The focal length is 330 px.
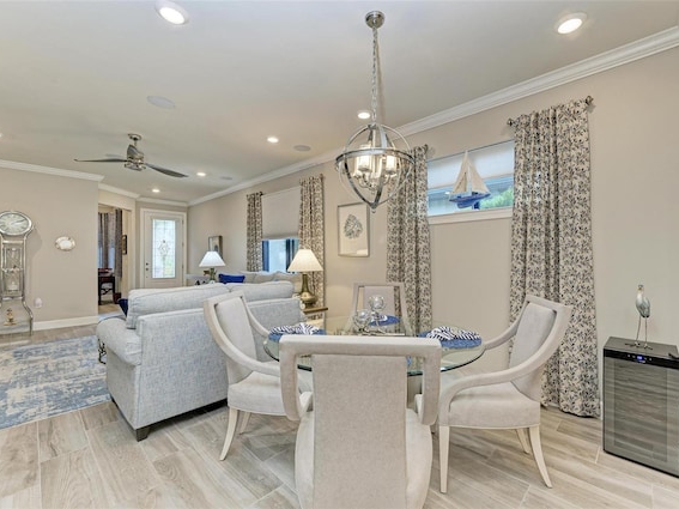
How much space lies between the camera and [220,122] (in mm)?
3922

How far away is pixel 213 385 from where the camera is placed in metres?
2.69

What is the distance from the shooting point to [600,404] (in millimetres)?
2481

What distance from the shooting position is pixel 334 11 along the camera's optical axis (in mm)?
2109

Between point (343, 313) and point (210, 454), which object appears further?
point (343, 313)

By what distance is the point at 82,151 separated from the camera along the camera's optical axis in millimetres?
5050

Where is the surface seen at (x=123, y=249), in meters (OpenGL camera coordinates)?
(-5.72, 0.13, -9.17)

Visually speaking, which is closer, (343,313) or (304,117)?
(304,117)

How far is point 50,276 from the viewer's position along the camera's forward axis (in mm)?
6035

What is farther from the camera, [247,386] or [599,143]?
[599,143]

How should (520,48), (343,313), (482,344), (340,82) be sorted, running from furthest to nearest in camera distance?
(343,313), (340,82), (520,48), (482,344)

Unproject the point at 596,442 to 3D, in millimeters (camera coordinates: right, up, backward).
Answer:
(1776, -1293, -2185)

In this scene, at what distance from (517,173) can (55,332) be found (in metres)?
7.13

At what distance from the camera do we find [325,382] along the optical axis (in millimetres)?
1042

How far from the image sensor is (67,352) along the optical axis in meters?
4.51

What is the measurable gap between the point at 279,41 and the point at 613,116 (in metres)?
2.61

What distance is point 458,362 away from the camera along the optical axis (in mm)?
1783

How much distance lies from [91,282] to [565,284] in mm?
7571

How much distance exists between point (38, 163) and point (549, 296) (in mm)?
7541

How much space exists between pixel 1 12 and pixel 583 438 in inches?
189

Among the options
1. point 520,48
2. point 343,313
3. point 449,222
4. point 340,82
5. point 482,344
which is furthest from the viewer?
point 343,313

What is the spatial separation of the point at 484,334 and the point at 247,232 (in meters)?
4.99

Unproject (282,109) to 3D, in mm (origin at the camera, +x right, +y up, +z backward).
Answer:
(-597, 1534, -3542)
